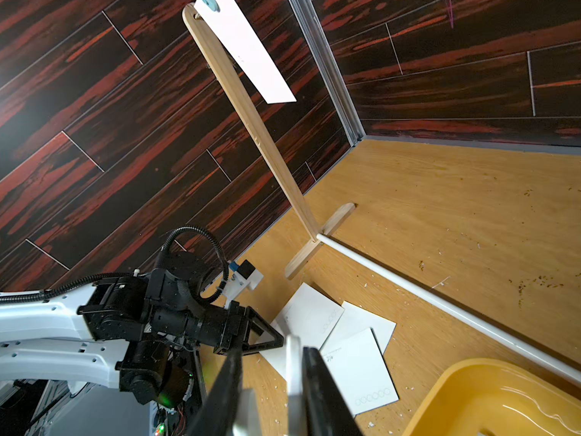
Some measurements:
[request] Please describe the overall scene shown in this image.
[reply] A robotic arm with a black gripper reaches in from the left over a brown tabletop, while the camera's own gripper fingers are visible at the bottom edge. Several white cards or sheets lie near the arm, beside a stand with an upright post and a long white rod. Part of a yellow container appears at the lower right, and dark planks with reddish streaks fill the background.
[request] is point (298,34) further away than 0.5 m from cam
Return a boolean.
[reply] True
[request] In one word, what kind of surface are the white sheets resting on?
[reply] Table
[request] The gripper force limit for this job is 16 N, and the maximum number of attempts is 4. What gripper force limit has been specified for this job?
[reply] 16 N
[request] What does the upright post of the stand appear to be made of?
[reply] Light-coloured wood
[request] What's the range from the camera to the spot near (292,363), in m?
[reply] Close to 0.087 m.
